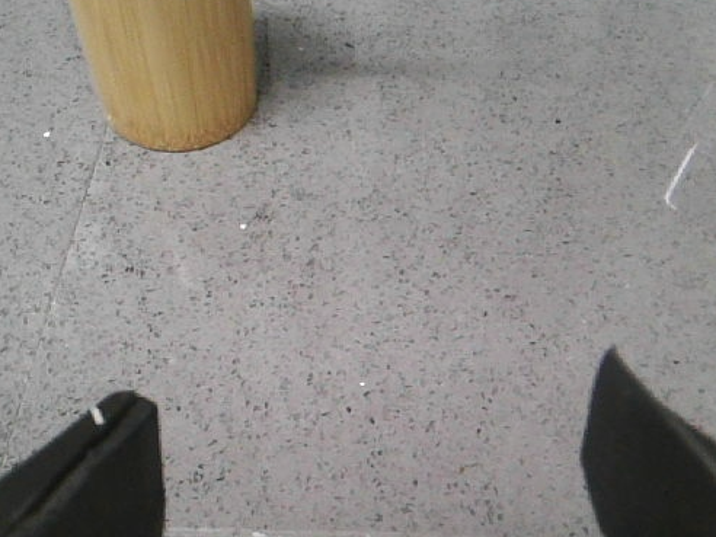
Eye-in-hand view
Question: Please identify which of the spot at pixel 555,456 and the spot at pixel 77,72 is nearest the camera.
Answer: The spot at pixel 555,456.

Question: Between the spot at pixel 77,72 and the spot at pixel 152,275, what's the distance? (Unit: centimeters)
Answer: About 14.6 cm.

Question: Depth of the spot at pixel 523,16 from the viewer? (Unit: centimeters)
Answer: About 43.7 cm.

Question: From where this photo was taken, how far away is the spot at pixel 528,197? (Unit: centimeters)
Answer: About 35.3 cm.

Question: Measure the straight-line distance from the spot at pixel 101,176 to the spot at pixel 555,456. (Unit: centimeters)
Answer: About 24.2 cm.

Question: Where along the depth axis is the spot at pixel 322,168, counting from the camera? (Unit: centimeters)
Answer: About 35.8 cm.

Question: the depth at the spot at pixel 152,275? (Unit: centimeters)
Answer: About 31.7 cm.

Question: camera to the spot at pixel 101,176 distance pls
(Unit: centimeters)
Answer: About 34.8 cm.

